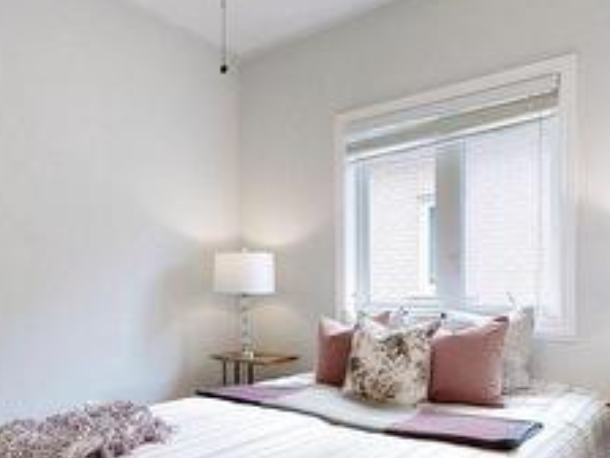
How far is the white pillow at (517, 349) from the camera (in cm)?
240.0
